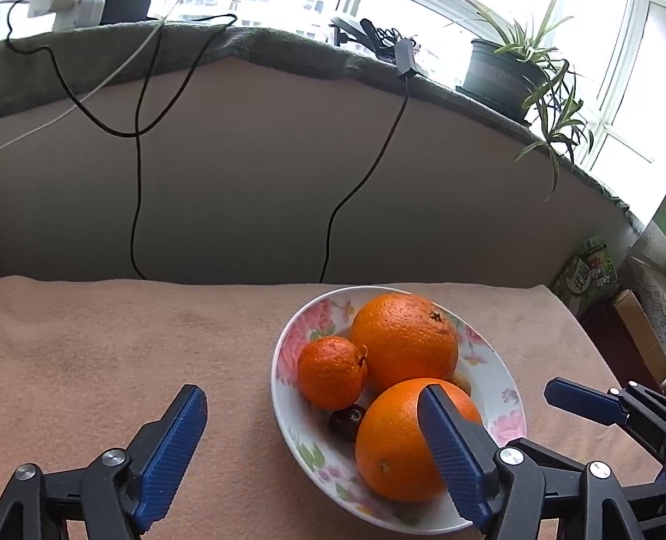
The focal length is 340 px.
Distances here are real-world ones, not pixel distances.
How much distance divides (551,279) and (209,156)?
82.9 centimetres

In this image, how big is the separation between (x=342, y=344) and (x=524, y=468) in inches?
4.74

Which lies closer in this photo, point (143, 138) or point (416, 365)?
point (416, 365)

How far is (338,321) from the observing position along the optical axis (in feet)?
0.755

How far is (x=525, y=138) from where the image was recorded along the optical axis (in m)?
0.434

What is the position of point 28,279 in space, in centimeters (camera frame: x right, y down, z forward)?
(-24.4, 0.1, 18.7)

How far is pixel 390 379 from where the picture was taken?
7.19 inches

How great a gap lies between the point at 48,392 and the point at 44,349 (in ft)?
0.111

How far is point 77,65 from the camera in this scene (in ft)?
0.670

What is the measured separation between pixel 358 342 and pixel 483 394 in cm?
10.9

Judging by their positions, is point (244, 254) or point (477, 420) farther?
point (244, 254)

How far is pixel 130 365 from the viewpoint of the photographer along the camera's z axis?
0.174 m

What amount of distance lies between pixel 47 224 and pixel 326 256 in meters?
0.361

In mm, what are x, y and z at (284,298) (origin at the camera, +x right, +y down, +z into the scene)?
(-39, 23, 266)

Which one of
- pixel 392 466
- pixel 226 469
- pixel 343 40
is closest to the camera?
pixel 392 466

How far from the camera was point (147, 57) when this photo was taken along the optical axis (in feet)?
0.757

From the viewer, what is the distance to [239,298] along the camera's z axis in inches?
9.83

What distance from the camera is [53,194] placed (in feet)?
0.877

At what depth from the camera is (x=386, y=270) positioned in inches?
20.11

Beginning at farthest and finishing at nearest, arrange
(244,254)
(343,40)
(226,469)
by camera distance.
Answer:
(343,40) → (244,254) → (226,469)

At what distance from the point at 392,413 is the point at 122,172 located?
0.330 m

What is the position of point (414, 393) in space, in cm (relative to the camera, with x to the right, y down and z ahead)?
(3.8, 5.6, 14.5)

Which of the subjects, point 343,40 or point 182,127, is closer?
point 182,127
